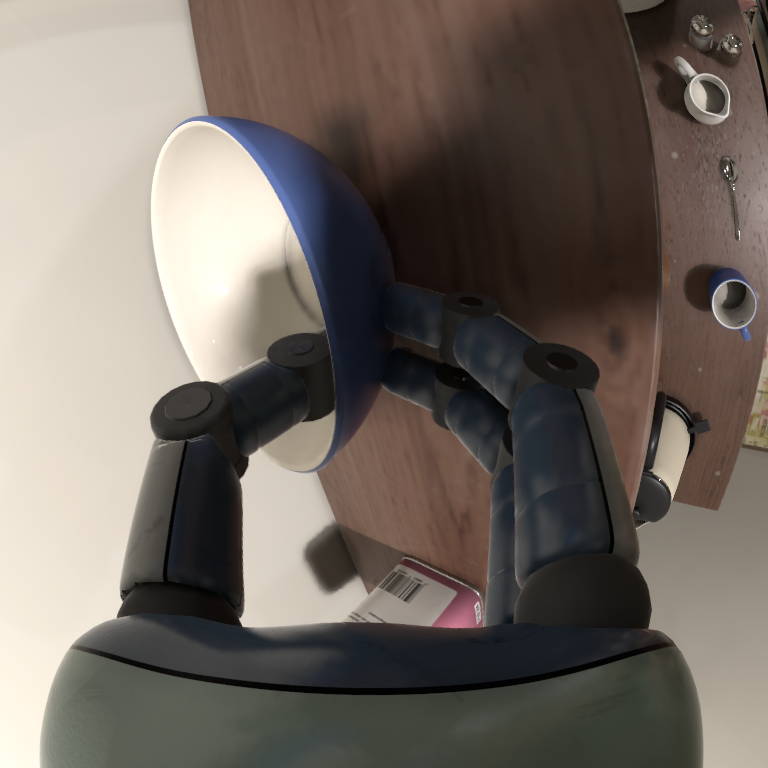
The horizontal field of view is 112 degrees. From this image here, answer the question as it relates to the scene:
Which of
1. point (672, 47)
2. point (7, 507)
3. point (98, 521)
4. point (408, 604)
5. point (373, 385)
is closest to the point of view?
point (373, 385)

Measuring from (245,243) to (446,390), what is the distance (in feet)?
0.477

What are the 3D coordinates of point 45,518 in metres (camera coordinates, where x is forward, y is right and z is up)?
(0.164, -0.203, -0.081)

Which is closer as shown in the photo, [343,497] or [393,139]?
[393,139]

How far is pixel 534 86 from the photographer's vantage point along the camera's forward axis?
0.300ft

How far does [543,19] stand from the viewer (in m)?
0.076

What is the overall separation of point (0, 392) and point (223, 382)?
0.177 metres

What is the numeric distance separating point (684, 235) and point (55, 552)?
85.5 cm

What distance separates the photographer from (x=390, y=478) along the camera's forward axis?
9.78 inches

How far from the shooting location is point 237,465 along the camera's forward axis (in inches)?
3.45

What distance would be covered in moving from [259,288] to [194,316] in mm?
41

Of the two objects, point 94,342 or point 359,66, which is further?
point 94,342

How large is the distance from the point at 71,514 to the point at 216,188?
0.679 feet

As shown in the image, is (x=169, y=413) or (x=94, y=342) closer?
(x=169, y=413)

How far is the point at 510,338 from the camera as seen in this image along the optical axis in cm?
8.6

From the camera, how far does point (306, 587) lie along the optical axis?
335 mm

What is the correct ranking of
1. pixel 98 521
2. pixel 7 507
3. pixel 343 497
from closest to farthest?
pixel 7 507 < pixel 98 521 < pixel 343 497

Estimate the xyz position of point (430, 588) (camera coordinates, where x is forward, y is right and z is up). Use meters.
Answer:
(0.250, 0.033, -0.144)

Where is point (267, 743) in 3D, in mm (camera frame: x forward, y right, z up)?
(20, -9, -28)

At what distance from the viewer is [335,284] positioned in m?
0.093

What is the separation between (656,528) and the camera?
3.288 feet

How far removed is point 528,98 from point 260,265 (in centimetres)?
15.7

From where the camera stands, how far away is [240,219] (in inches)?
7.16
